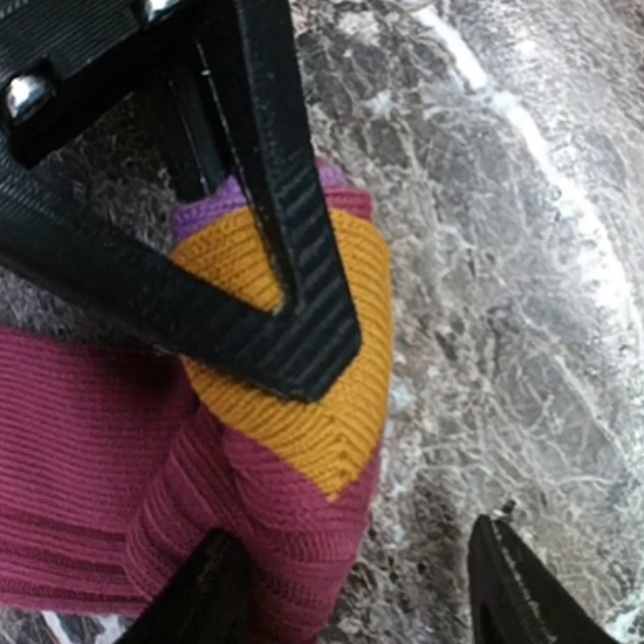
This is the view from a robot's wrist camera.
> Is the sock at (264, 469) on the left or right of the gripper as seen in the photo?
Left, no doubt.
